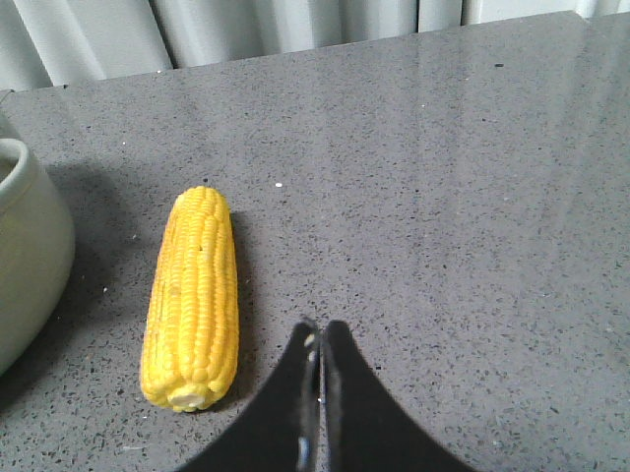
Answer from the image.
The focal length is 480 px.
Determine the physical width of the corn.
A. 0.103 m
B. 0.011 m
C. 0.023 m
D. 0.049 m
D. 0.049 m

